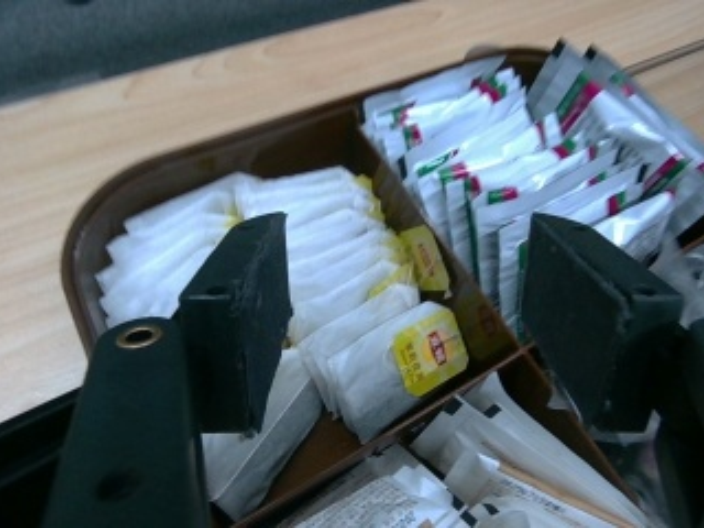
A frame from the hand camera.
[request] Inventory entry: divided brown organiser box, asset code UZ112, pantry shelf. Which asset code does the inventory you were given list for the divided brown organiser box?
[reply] UZ112
[request] How far apart, point to point, are the tray located at x=89, y=236 and the sachets located at x=522, y=166? In m, please.
[reply] 0.170
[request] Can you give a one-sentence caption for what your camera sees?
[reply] A dark gripper reaches over a brown divided box filled with tea bags and shiny sachets on a wooden surface.
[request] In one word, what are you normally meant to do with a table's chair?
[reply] Sit
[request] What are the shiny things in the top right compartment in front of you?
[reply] Silvery sachets with green and pink markings
